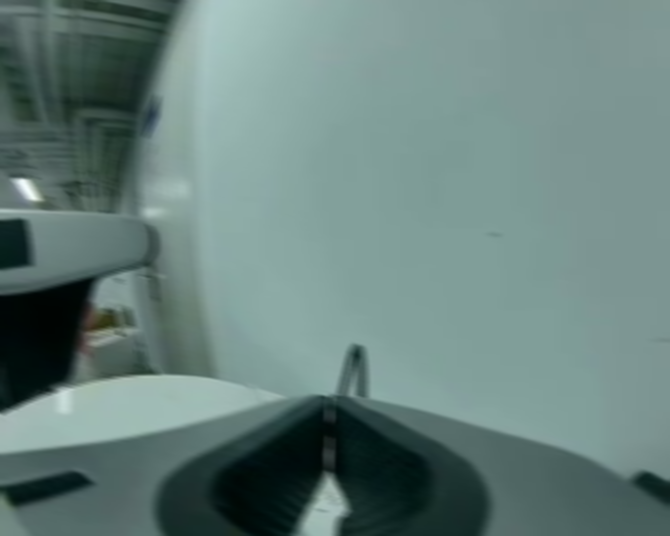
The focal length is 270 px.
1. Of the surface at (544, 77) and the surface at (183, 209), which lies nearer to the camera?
The surface at (544, 77).
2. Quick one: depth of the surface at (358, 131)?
About 26.6cm.
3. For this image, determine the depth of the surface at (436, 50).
About 19.5cm.
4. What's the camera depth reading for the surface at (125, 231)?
About 10.6cm.
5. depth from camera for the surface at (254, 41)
About 37.1cm.
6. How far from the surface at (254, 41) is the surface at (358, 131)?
About 31.1cm.
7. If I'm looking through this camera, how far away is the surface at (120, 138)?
About 128.8cm.
